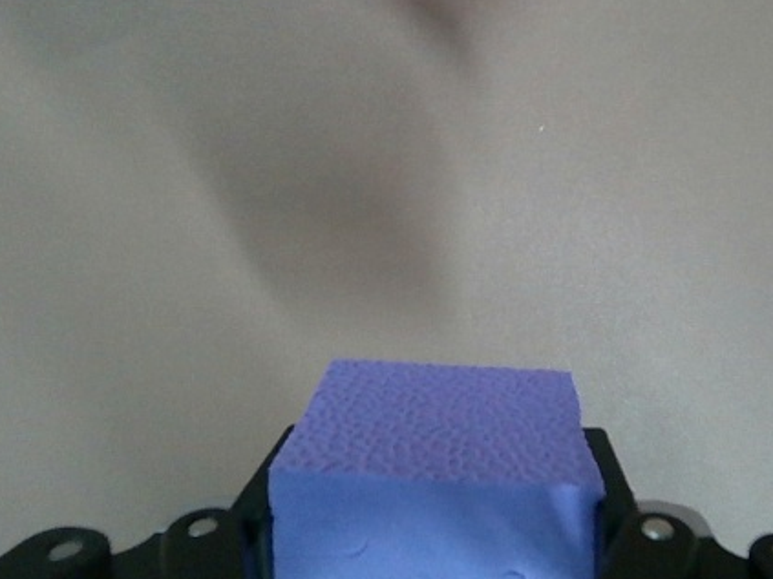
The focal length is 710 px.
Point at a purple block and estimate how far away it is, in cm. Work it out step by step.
Position in the image: (432, 505)
Edge pixels: (269, 505), (596, 505)
Apparent size = 596 - 269 = 327 px
Physical size ~ 5.8 cm
Distance from the camera = focal length * physical size / apparent size = 710 * 5.8 / 327 = 12.6 cm
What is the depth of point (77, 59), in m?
0.249
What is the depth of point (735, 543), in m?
0.311
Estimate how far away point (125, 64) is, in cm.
25.0
